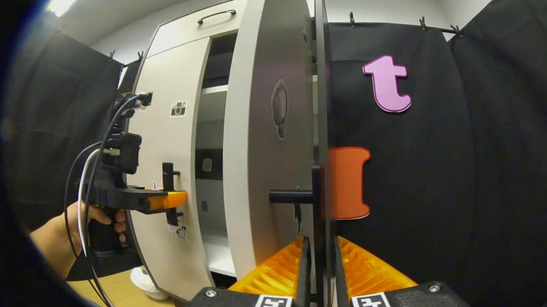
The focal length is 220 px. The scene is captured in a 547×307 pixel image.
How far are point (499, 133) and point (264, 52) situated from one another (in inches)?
27.02

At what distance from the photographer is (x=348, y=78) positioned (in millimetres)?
555

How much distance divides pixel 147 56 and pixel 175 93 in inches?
5.46

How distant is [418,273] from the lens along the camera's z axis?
45.4 cm

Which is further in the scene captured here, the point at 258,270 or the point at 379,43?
the point at 379,43

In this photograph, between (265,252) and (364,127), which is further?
(364,127)

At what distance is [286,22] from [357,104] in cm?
46.7

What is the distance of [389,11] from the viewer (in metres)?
0.86

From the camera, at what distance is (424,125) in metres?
0.49

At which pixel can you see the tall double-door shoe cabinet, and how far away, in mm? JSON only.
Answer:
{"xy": [181, 114], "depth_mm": 301}

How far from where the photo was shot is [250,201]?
3.81 inches

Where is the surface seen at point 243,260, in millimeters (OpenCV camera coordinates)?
(-18, 62, 97)

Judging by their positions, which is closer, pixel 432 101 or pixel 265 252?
pixel 265 252

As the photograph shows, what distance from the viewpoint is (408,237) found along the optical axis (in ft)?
1.60

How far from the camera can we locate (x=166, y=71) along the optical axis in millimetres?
314

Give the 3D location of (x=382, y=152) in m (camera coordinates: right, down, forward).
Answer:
(0.293, 0.001, 0.527)

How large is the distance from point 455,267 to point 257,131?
78.1cm

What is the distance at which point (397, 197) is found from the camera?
509mm
